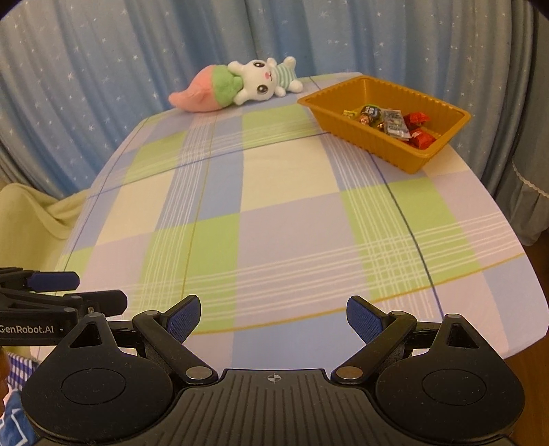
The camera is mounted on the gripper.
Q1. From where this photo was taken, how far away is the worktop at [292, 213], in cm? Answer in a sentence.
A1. The range from the camera to the worktop at [292, 213] is 35 cm.

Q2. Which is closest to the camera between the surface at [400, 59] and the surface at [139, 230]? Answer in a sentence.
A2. Weighing the surface at [400, 59] against the surface at [139, 230] for camera distance, the nearer is the surface at [139, 230].

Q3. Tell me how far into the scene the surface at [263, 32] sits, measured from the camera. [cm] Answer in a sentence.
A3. The surface at [263, 32] has a depth from the camera of 64 cm.

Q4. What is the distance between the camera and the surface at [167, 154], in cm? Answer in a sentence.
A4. In this image, the depth of the surface at [167, 154] is roughly 54 cm.

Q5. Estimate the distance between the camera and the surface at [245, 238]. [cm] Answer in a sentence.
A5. Along the camera's viewing axis, the surface at [245, 238] is 34 cm out.

